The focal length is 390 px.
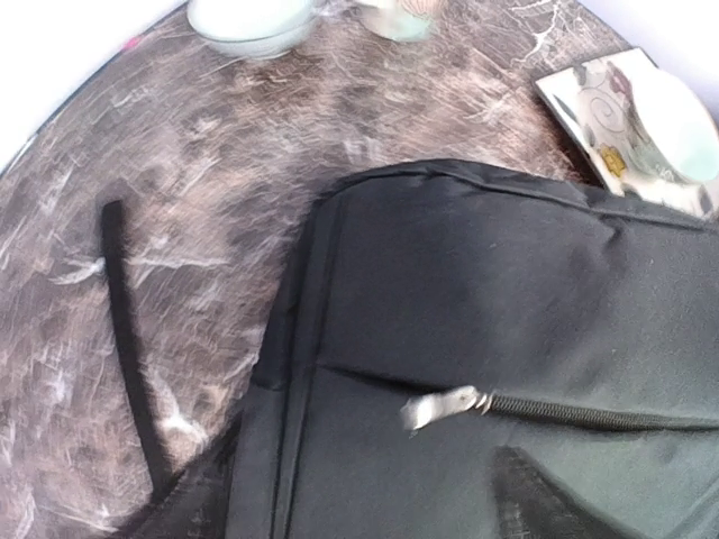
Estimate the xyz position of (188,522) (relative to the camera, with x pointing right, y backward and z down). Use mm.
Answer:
(-33, -62, 51)

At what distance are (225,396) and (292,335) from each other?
9.3cm

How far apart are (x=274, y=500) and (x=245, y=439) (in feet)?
0.122

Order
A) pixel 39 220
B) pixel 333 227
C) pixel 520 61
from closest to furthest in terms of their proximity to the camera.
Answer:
pixel 333 227 → pixel 39 220 → pixel 520 61

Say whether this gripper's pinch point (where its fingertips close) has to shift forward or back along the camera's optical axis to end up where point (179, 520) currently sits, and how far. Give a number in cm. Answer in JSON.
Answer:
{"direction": "back", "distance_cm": 3.2}

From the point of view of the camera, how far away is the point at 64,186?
0.961 ft

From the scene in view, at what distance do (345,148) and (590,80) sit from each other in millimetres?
265

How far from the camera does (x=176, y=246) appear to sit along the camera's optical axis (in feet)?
0.926

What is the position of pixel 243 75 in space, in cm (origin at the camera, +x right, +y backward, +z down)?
(-9.8, -31.4, -17.9)

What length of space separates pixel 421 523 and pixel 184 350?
203 mm

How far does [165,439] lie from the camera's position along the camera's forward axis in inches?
9.94

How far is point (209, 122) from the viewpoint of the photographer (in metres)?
0.304

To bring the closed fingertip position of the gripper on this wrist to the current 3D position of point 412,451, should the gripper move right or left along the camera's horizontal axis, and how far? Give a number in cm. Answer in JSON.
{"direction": "right", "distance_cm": 2.7}

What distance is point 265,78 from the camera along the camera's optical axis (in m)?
0.313

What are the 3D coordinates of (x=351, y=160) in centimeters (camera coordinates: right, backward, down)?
(0.1, -29.7, -8.8)

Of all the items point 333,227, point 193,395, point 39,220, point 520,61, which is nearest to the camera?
point 333,227

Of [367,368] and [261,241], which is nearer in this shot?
[367,368]

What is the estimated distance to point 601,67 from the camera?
0.308m

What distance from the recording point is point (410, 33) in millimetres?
315

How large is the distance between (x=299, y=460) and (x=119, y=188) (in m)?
0.270

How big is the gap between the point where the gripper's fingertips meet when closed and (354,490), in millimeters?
92

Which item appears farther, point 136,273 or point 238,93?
point 238,93

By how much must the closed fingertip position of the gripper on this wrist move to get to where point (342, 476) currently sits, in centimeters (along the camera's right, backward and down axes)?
(-0.6, -7.9, 4.7)

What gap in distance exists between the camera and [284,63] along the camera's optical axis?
1.040 ft

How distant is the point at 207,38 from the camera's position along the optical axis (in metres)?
0.261

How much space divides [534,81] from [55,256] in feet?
1.582
